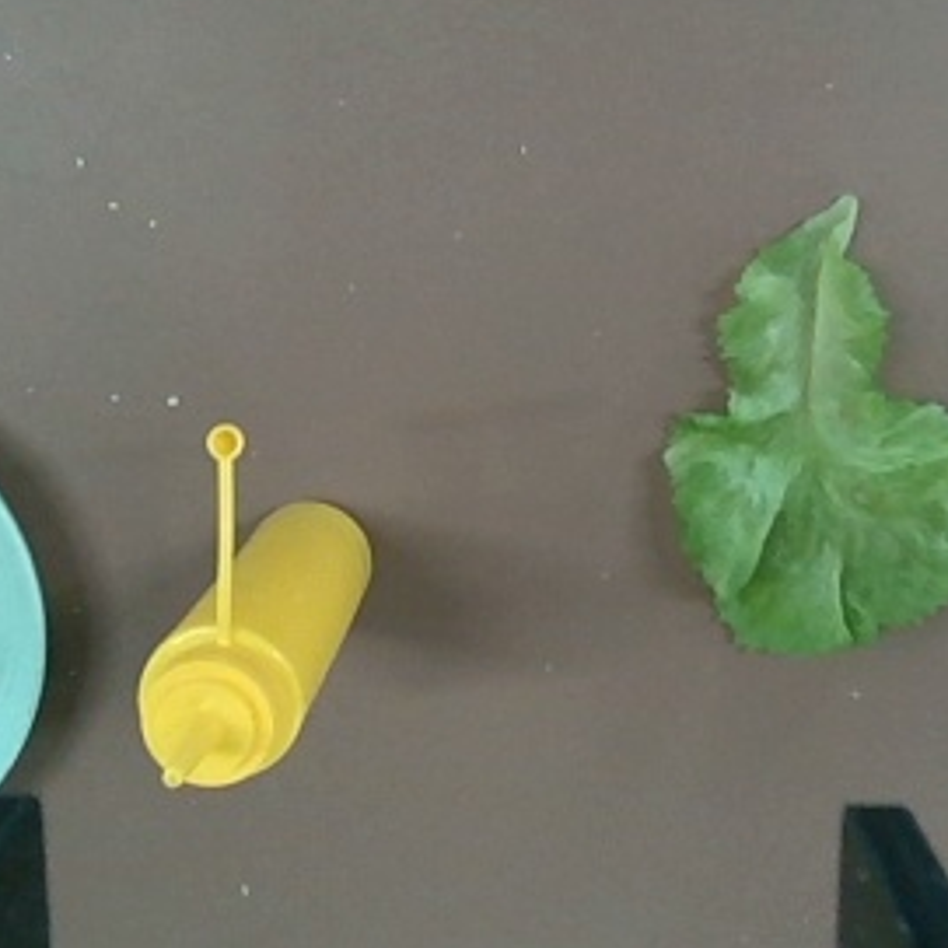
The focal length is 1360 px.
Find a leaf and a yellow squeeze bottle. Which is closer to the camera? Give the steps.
Leaf: pixel (834, 508), depth ≈ 50.6 cm
Yellow squeeze bottle: pixel (229, 687), depth ≈ 37.3 cm
Comparison: 37.3 < 50.6
Closer: yellow squeeze bottle
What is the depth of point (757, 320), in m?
0.499
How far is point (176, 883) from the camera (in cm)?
54.7
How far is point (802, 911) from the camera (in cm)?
54.2
